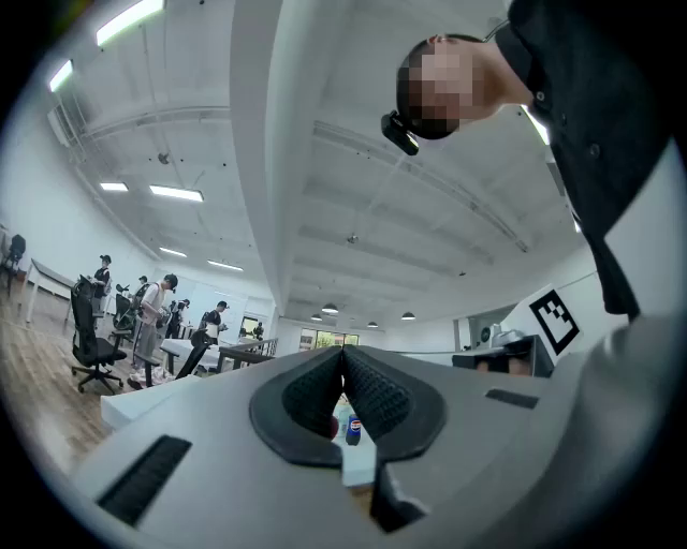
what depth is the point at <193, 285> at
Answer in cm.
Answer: Around 450.7 cm.
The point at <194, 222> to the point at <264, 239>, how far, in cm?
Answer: Estimated: 420.0 cm.
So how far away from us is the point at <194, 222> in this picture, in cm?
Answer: 371.9 cm or so.
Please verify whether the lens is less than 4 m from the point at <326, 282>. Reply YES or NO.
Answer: NO
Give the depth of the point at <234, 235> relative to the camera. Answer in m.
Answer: It's about 4.303 m away.
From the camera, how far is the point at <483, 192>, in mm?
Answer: The depth is 2061 mm.
